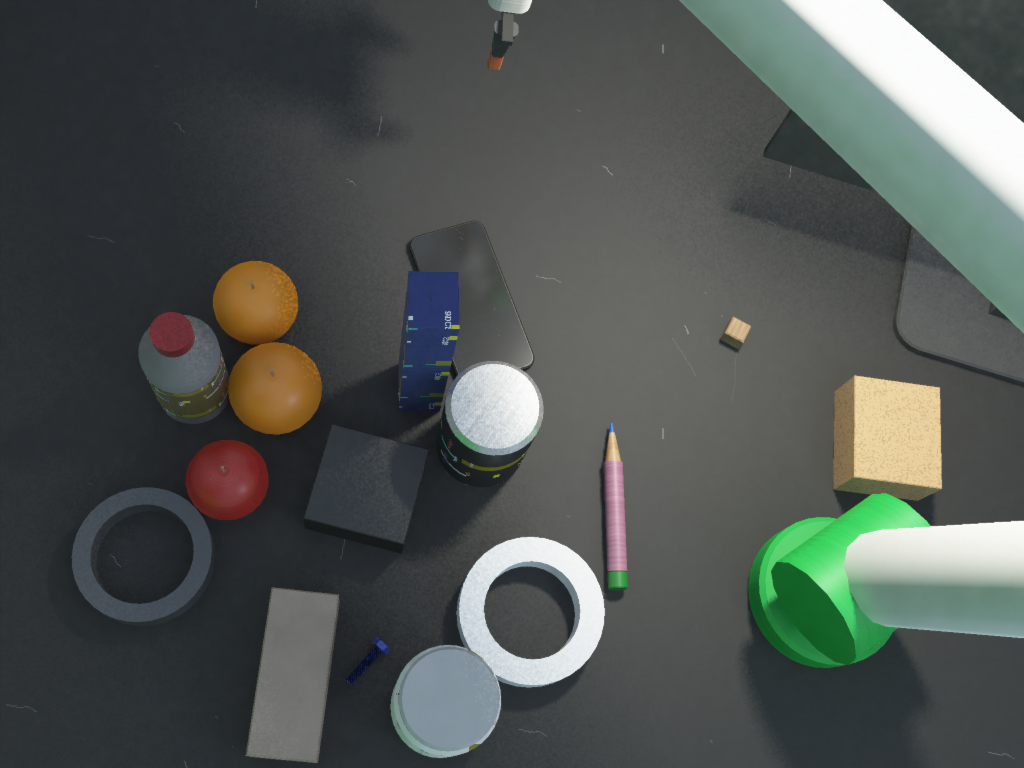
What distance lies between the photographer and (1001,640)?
39.02 inches

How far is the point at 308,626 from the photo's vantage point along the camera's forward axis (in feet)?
2.873

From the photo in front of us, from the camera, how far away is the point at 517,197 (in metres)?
1.064

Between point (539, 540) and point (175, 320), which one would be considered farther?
point (539, 540)

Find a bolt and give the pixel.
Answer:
[368, 660]

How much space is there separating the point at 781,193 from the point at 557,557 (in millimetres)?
412

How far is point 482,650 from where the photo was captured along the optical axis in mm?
911

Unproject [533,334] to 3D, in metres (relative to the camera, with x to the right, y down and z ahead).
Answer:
(0.019, -0.043, 1.024)

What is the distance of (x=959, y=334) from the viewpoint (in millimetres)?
1066

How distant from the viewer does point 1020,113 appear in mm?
854

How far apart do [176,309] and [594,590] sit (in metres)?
0.415

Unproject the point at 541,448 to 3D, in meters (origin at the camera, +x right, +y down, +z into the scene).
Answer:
(0.025, 0.054, 0.993)

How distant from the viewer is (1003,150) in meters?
0.545

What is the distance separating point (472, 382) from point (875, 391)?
35.3 cm

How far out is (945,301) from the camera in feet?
3.525

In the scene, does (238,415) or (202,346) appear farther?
(238,415)

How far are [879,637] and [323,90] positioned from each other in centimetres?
66.1

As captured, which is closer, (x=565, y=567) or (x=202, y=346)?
(x=202, y=346)

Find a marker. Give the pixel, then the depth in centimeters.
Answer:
[615,516], 96.6 centimeters
